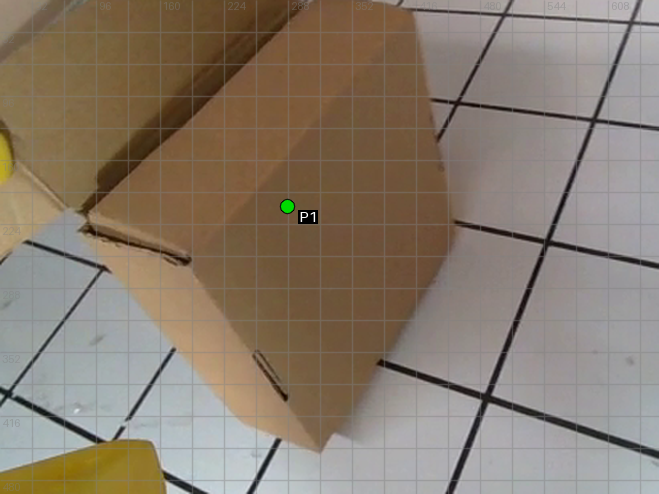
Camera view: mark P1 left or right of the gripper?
left
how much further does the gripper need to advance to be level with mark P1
0.145 metres
